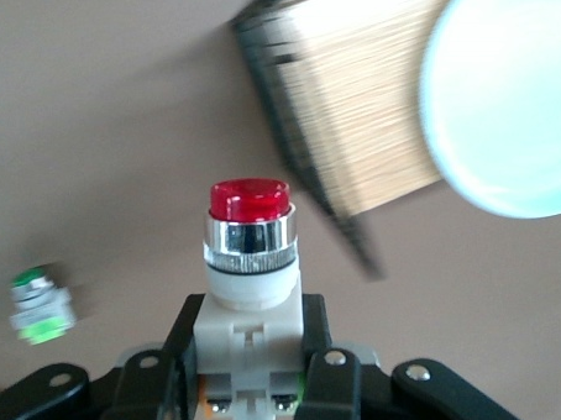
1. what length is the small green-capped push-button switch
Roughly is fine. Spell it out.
sixty-eight millimetres
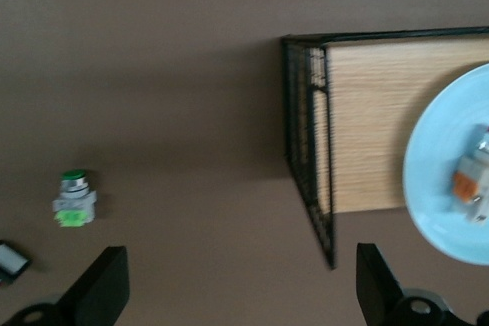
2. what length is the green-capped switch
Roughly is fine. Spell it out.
seventy millimetres
